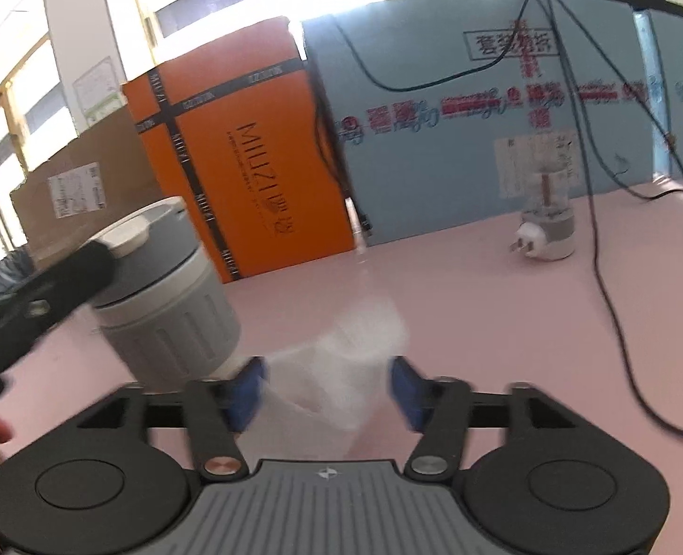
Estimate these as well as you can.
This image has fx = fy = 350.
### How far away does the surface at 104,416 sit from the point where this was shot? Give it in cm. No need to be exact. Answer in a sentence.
The surface at 104,416 appears at a camera distance of 7 centimeters.

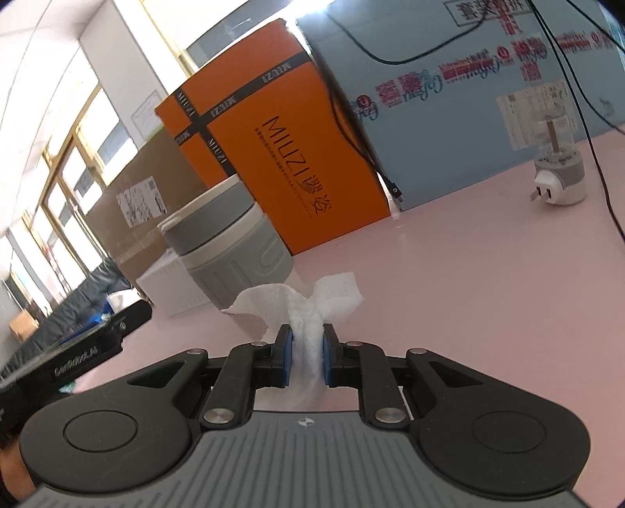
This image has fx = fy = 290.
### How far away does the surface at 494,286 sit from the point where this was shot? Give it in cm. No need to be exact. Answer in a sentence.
The surface at 494,286 appears at a camera distance of 19 centimeters.

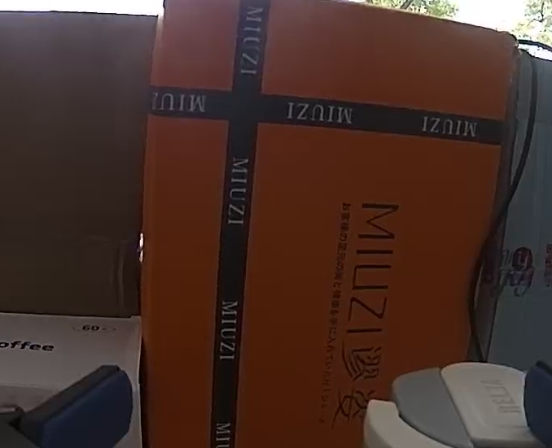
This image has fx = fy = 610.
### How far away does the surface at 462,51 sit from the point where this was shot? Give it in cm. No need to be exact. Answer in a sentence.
The surface at 462,51 appears at a camera distance of 33 centimeters.

